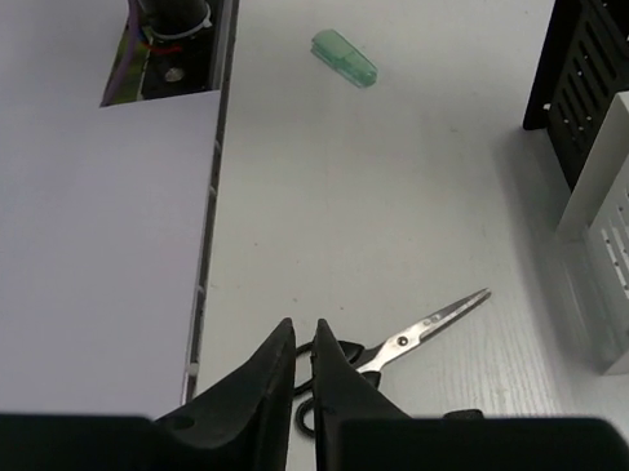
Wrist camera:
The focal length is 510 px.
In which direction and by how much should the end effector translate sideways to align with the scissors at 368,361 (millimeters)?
right: 35 mm
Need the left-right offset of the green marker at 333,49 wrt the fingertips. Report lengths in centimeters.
right: 1.2 cm
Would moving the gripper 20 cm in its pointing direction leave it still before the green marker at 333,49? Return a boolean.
true
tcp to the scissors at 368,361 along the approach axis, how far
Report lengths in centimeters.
approximately 8.6 cm
